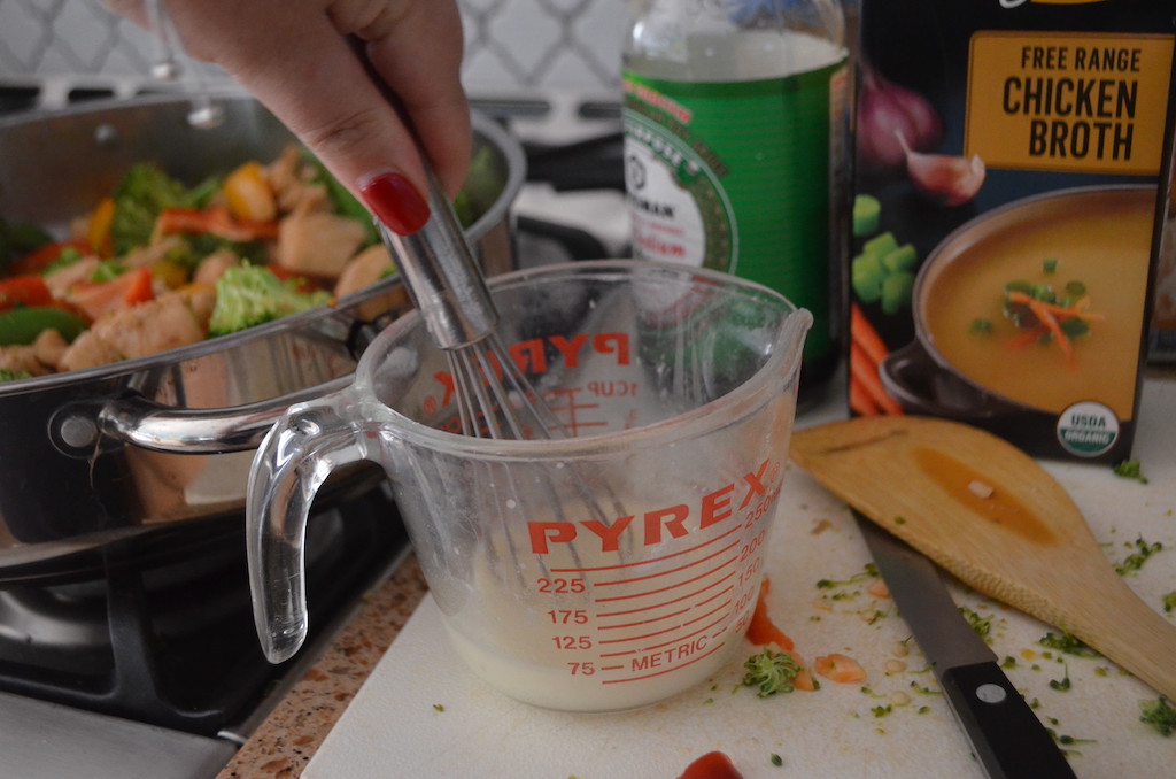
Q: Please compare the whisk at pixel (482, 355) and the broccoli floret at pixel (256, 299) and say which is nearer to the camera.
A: The whisk is closest.
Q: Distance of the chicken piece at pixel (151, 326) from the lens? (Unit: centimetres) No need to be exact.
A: Around 44 centimetres.
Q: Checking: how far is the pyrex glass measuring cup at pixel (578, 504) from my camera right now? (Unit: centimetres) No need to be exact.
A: 35 centimetres.
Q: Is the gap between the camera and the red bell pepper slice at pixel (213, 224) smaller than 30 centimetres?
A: No.
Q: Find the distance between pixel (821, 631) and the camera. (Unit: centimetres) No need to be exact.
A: Close to 40 centimetres.
